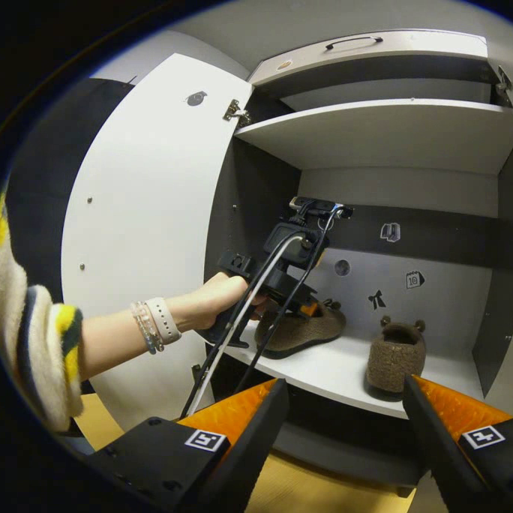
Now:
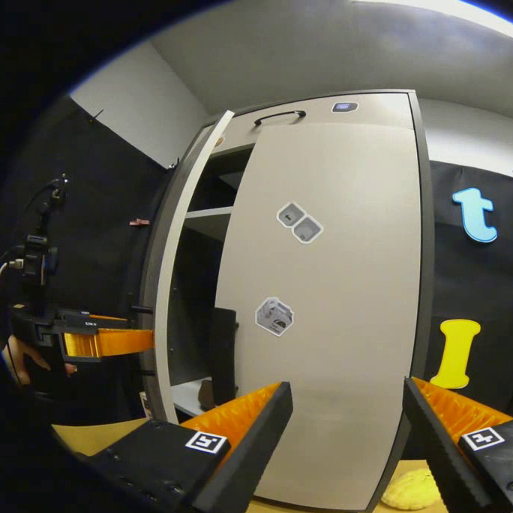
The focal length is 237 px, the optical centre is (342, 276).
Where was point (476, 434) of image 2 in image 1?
on the gripper
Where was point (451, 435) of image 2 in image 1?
on the gripper
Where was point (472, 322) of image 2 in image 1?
out of view
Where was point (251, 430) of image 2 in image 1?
on the gripper
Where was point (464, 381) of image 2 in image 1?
out of view
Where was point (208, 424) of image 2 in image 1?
on the gripper
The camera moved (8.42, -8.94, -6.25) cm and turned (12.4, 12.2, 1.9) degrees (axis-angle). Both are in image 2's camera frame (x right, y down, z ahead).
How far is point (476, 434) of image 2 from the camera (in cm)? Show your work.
Match in image 1: it moves with the camera, so can't triangulate
Depth by eye ≈ 6.0 cm
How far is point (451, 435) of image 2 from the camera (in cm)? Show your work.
Match in image 1: it moves with the camera, so can't triangulate
Depth by eye ≈ 6.9 cm
